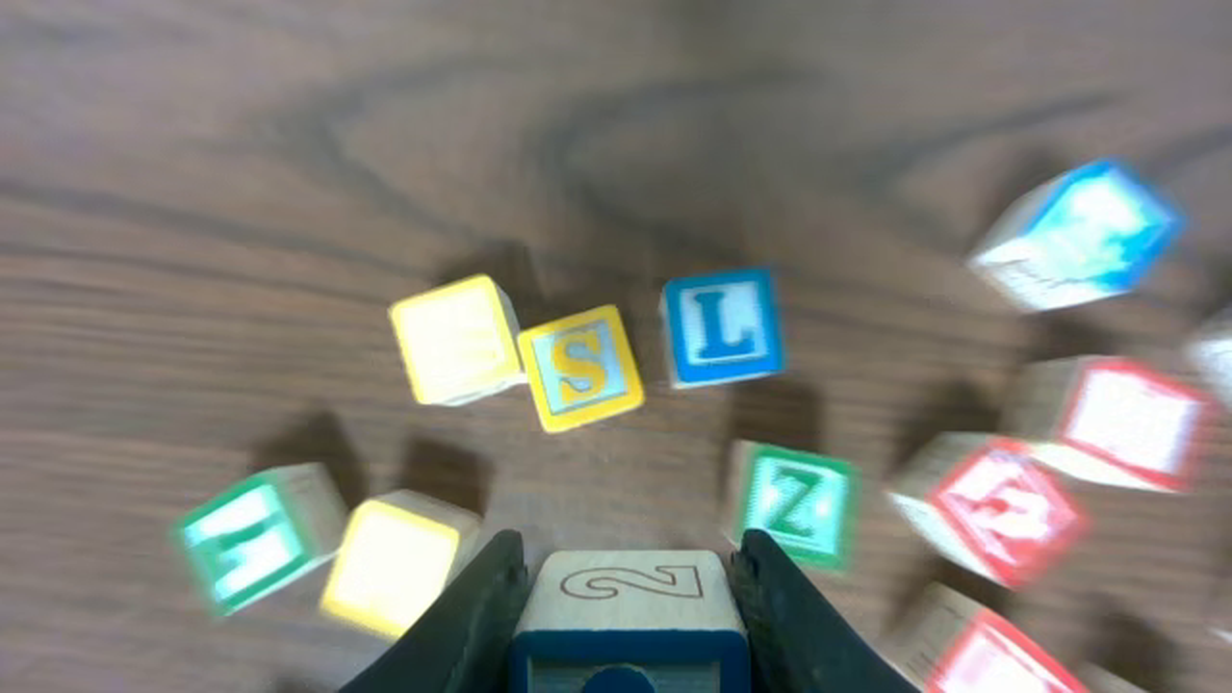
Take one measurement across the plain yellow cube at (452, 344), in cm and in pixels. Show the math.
Real size ≈ 3.4 cm
Opposite edges: (403, 360), (517, 324)
Apparent size = √((517 − 403)² + (360 − 324)²) = 120 px
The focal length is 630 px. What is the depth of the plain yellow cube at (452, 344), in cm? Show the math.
Distance = focal length × real size ÷ apparent size = 630 × 3.4 ÷ 120 = 17.9 cm
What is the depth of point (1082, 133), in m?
0.22
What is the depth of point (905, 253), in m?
0.21
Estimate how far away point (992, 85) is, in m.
0.22
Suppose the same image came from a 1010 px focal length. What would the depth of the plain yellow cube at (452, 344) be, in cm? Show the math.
Distance = focal length × real size ÷ apparent size = 1010 × 3.4 ÷ 120 = 28.6 cm
